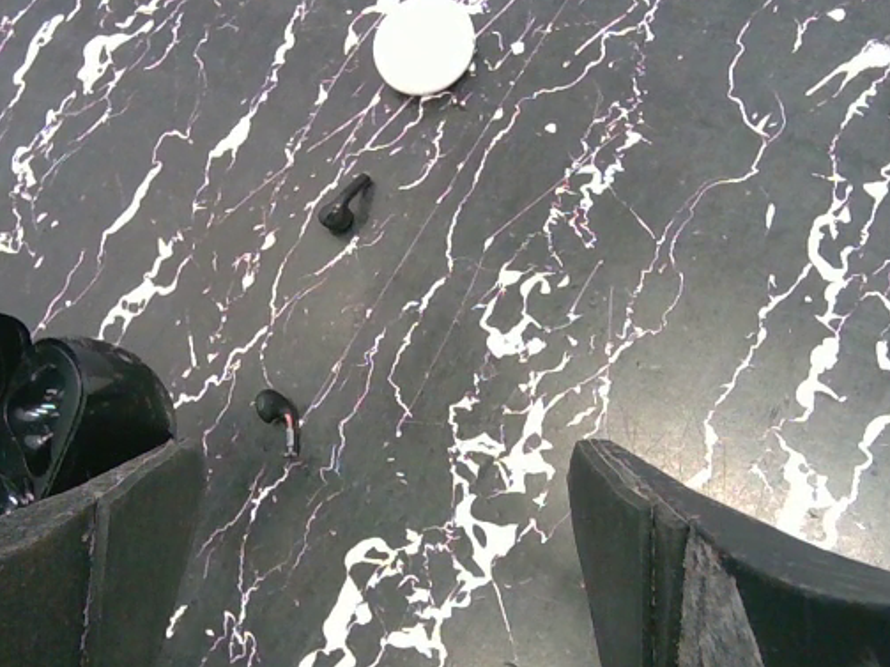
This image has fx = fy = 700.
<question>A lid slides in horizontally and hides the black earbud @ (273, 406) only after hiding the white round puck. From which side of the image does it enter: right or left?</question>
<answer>right</answer>
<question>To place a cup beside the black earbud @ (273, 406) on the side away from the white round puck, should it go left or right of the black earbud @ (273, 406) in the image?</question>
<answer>left</answer>
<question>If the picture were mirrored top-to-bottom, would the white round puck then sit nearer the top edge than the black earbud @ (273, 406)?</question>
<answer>no</answer>
